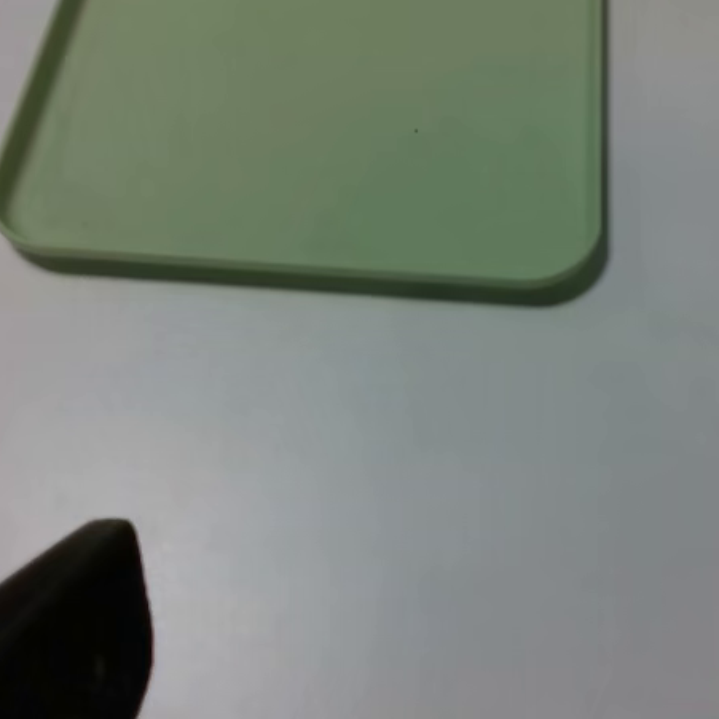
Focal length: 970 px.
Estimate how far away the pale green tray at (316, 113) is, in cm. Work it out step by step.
True size ~ 27.2 cm
Edges: (8, 129), (606, 129)
Apparent size = 606 - 8 = 598 px
Distance from the camera = focal length * true size / apparent size = 970 * 27.2 / 598 = 44.1 cm
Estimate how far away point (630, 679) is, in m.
0.340
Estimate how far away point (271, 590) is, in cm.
35.1
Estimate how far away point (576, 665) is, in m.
0.341
